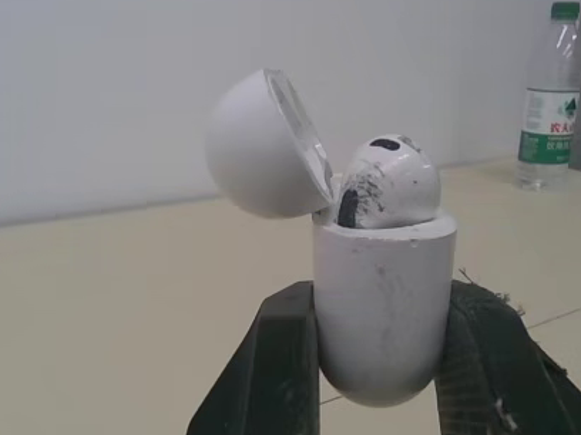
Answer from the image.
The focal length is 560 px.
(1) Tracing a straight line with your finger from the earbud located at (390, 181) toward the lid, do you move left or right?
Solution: Left.
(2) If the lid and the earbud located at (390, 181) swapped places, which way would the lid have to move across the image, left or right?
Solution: Right.
